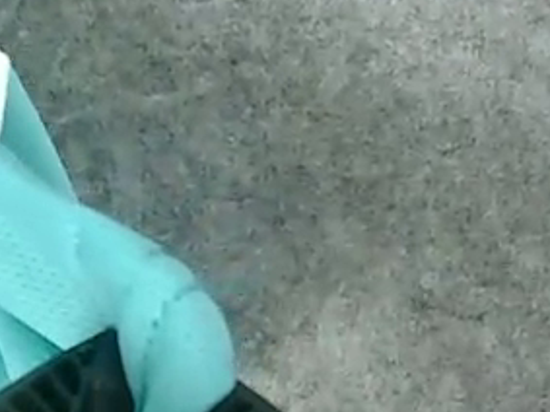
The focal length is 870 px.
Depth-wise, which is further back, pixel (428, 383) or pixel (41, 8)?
pixel (428, 383)
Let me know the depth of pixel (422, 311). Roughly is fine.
0.27 m
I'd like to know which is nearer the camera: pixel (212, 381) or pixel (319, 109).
pixel (212, 381)
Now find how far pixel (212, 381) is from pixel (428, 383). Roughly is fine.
0.16 m
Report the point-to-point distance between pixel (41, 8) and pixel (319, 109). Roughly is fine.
0.08 m
